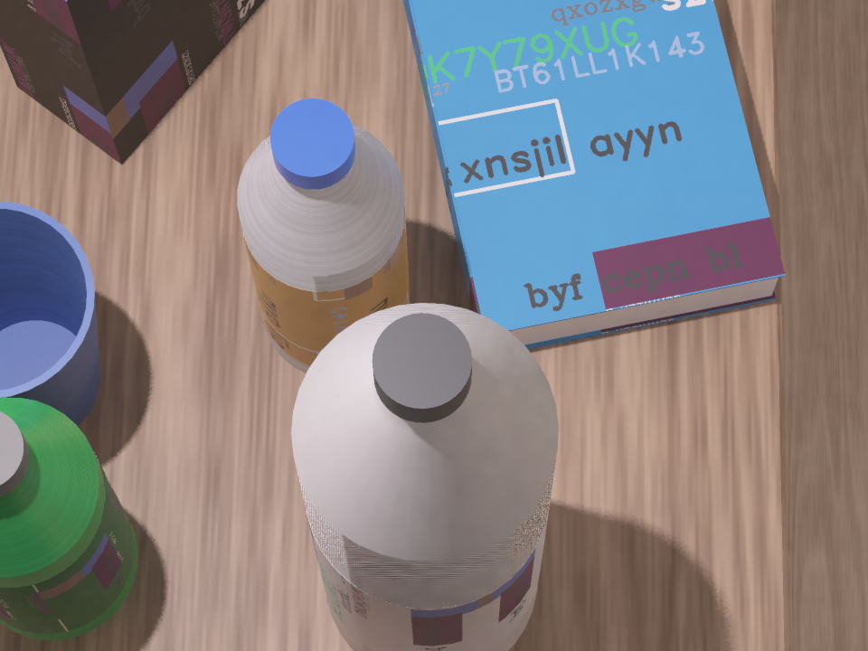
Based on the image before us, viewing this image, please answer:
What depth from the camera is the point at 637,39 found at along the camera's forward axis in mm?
1107

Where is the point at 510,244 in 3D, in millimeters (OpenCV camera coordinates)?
(32, -34, 1080)

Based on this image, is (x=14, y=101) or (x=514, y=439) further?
(x=14, y=101)

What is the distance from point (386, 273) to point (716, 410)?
0.175 meters

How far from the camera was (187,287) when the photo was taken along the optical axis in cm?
111.0

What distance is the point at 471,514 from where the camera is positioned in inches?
32.43

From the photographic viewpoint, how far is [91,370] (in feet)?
3.431

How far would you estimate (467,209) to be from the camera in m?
1.084

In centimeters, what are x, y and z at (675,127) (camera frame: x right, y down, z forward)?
(10.3, -8.4, 109.5)

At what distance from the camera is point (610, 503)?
3.541ft

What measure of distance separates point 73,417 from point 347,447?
11.18 inches

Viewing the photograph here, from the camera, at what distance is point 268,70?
1140 millimetres

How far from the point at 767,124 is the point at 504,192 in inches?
5.06

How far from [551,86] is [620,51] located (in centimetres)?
3.4

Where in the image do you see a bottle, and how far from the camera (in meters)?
(322, 228), 0.948 meters

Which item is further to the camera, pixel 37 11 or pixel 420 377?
pixel 37 11

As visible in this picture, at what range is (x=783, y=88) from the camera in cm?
205.6

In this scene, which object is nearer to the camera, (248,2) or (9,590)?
(9,590)
